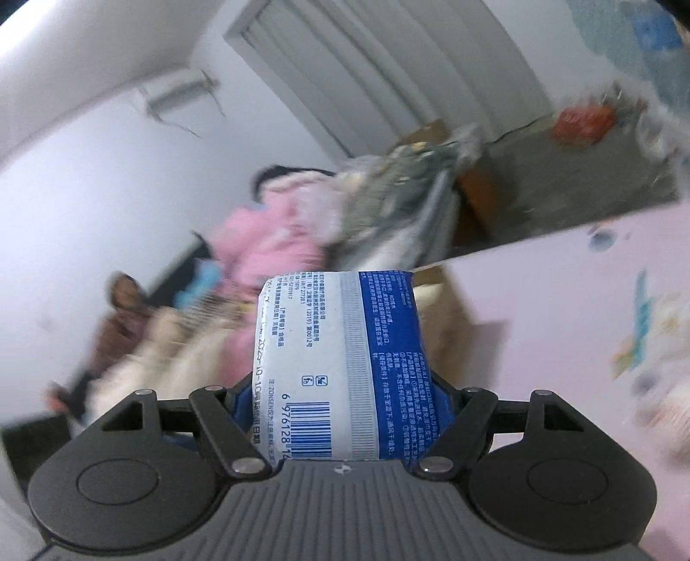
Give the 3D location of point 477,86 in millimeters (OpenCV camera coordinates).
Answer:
(1081, -1670, 2040)

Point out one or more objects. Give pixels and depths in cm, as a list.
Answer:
- pack (340, 367): 11.2 cm

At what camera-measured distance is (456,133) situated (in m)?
1.622

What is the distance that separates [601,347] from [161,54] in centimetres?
358.4

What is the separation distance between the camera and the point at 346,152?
120.31 inches

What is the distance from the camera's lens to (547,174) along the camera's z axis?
4.673 feet

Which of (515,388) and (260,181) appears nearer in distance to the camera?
(515,388)

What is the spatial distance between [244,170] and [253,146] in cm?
33.8

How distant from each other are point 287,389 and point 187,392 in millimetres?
508

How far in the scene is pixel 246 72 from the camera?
2482 mm

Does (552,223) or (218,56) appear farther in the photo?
(218,56)

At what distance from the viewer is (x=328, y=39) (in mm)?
2253

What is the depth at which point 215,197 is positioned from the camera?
2608mm

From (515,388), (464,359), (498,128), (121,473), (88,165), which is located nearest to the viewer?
(121,473)

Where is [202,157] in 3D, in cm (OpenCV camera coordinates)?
(-129.0, -124.9, 256.3)

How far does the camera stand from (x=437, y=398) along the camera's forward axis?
0.107m

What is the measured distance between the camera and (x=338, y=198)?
893 mm

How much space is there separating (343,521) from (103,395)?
0.839m
